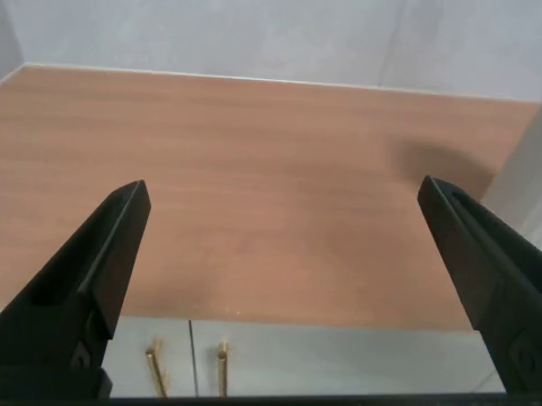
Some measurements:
please estimate depth for point (352, 56)
[centimeters] No need to be exact. Use a full sentence.
The camera sees point (352, 56) at a depth of 81 cm.
Compute the depth of point (73, 132) in camera coordinates. [centimeters] No need to be exact. Use a full sentence.
Relative to the camera, point (73, 132) sits at a depth of 59 cm.
Has point (236, 244) got more than 59 cm of space between it and the camera?
No
Which is nearer to us in this shot, point (387, 90) or point (517, 196)? Use a full sentence.
Of point (387, 90) and point (517, 196), the camera is closer to point (517, 196).
